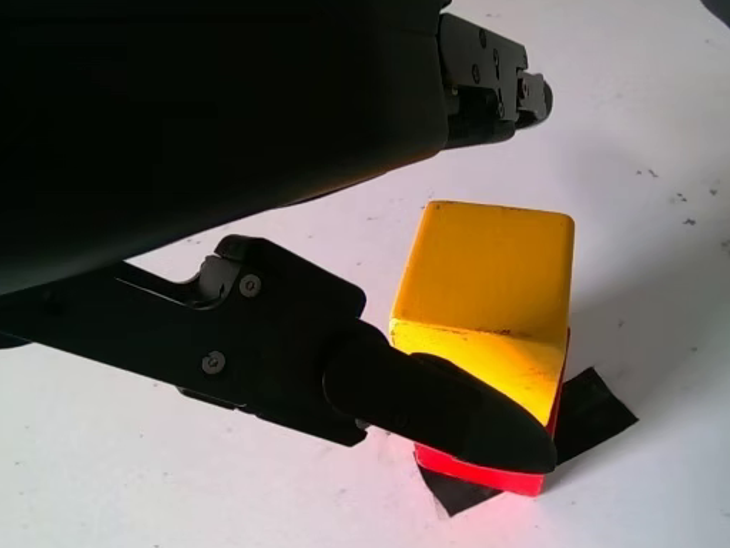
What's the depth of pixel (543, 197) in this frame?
11.4 inches
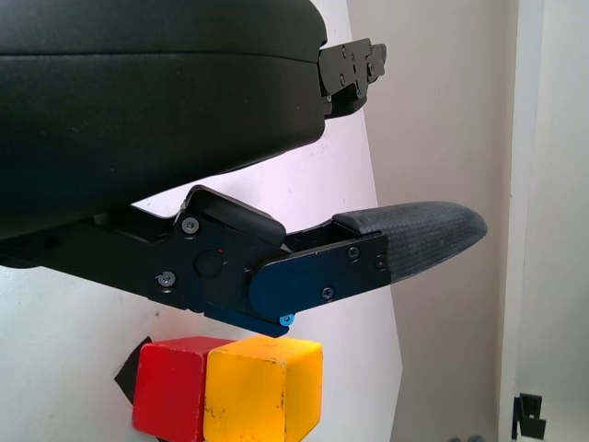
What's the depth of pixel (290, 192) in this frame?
14.7 inches
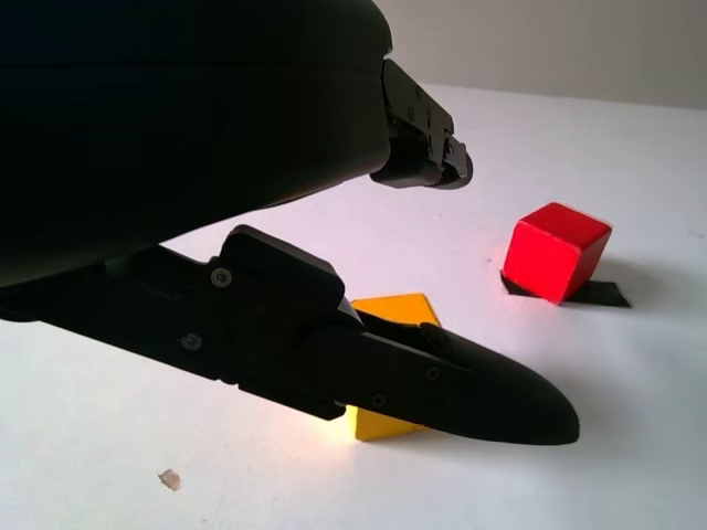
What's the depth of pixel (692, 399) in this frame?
9.1 inches
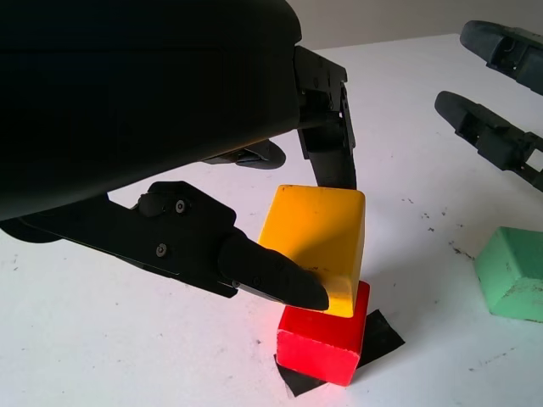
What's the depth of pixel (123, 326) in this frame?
9.1 inches
